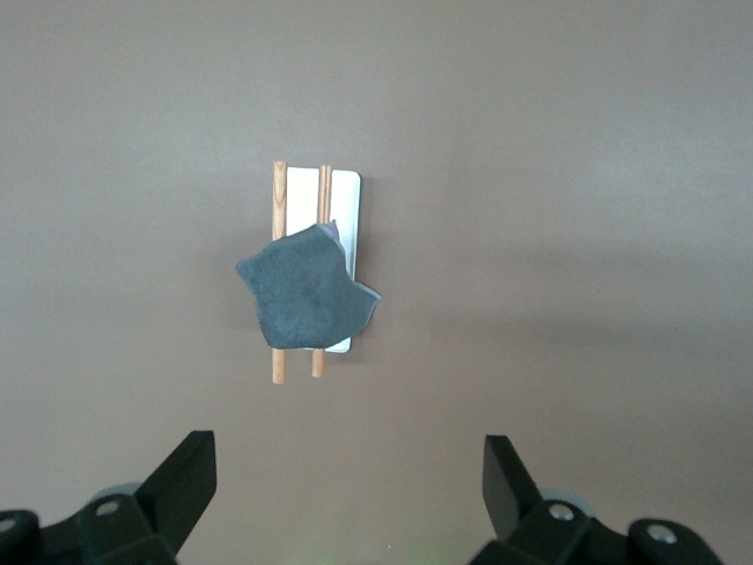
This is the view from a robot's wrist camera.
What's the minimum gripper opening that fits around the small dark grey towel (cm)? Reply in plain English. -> About 11cm, judging by the image.
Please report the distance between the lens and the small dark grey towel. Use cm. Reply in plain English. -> About 50cm from the camera.
